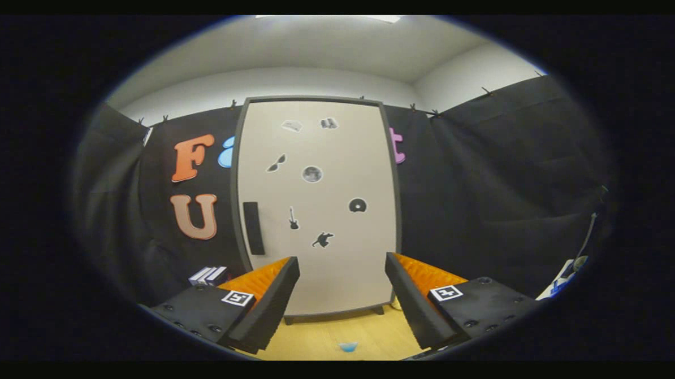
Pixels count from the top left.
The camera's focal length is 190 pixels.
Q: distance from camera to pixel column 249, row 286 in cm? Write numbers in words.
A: nine centimetres
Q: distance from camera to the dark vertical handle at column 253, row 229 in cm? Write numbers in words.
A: thirty-two centimetres
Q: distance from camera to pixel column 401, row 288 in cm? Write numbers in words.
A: ten centimetres
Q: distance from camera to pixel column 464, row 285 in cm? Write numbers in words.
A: seven centimetres
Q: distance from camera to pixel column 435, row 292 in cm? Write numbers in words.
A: seven centimetres
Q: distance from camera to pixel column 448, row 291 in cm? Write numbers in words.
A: seven centimetres
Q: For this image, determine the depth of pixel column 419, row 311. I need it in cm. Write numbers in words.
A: six centimetres
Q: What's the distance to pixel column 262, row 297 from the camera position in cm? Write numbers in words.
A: eight centimetres
